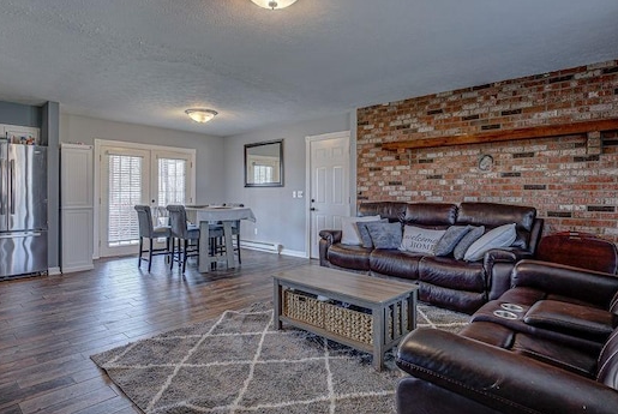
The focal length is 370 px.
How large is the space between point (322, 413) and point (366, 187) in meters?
3.89

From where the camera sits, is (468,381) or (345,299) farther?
(345,299)

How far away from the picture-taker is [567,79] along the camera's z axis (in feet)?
12.8

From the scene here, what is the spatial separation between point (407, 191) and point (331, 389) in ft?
11.2

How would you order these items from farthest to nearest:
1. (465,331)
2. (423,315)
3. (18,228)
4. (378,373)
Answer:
(18,228) → (423,315) → (378,373) → (465,331)

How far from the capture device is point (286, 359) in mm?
2553

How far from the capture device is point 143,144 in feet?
21.5

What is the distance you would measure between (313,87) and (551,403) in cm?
394

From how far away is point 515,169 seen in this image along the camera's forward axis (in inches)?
168

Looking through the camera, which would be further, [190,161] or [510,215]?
[190,161]

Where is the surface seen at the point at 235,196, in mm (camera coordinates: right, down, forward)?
(-1597, -241, 7824)

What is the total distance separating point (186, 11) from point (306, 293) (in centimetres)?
232

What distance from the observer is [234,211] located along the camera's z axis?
528 centimetres

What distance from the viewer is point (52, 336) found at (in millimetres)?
2804

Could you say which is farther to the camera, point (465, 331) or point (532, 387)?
point (465, 331)

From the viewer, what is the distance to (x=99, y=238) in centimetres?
604

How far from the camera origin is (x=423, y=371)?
1196mm

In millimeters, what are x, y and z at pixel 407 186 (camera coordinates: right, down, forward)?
(1331, -287, 5120)

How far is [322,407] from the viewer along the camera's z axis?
2021mm

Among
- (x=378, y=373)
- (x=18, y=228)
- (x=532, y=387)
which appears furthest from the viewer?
(x=18, y=228)

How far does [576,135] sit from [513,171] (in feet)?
2.15

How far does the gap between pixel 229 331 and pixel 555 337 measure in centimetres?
218

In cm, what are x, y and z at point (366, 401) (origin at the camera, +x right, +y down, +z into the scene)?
(31, 107, 209)
